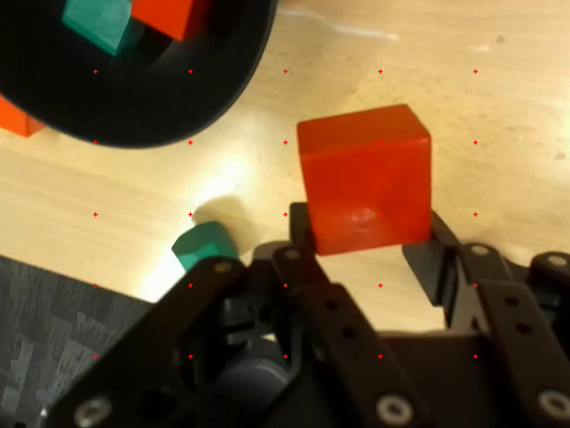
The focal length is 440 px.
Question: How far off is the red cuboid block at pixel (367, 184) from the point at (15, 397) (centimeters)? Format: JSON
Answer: {"estimate_cm": 316.1}

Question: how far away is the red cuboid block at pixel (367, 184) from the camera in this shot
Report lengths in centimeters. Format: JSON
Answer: {"estimate_cm": 12.8}

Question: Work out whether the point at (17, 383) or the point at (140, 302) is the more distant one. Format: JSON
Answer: {"estimate": "point at (17, 383)"}

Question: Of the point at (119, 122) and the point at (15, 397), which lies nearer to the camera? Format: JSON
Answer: {"estimate": "point at (119, 122)"}

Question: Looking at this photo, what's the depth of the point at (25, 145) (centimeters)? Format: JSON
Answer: {"estimate_cm": 32.2}

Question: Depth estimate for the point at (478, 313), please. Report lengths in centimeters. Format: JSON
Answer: {"estimate_cm": 9.7}

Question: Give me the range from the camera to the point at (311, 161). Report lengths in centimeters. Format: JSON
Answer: {"estimate_cm": 12.5}

